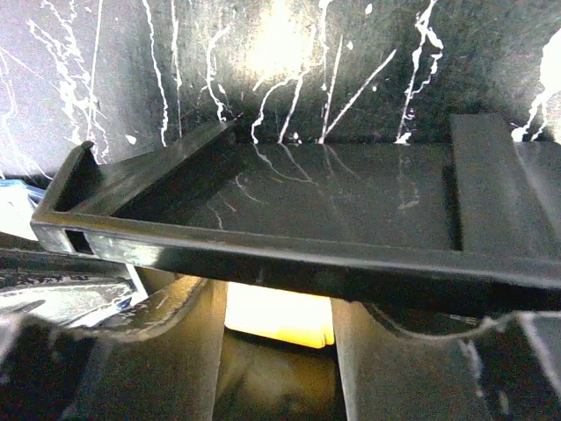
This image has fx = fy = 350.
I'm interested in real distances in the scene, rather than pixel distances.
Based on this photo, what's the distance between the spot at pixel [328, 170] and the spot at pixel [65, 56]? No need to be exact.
About 13 cm
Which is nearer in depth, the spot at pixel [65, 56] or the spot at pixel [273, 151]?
The spot at pixel [273, 151]
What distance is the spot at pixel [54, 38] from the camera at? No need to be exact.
About 15 cm
